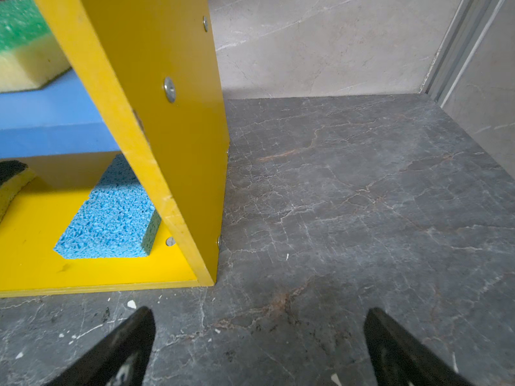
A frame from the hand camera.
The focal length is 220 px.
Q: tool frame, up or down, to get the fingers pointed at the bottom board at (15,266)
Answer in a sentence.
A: In the gripper frame, pointing straight at the bottom board at (15,266) requires the gripper to move down.
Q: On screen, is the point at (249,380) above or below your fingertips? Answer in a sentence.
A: The point at (249,380) appears below the fingertips in the photo.
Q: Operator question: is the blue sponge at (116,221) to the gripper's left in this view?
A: Yes.
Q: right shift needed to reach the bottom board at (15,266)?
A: No.
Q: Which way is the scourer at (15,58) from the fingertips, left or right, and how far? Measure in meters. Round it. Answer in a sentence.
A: Seen from the wrist camera, the scourer at (15,58) is offset from the fingertips by 0.10 meters left.
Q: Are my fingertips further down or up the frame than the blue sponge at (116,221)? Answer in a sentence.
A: In the frame, the fingertips appear further down.
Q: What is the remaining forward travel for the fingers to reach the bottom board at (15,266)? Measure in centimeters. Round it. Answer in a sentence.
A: Along the tool axis, the bottom board at (15,266) sits beyond the tool tip by 9 centimeters.
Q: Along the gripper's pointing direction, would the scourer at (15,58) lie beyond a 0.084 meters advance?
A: No.
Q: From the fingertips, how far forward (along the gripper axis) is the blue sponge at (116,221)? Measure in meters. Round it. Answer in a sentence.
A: Projected onto the approach axis, the distance from the fingertips to the blue sponge at (116,221) comes to 0.11 meters.
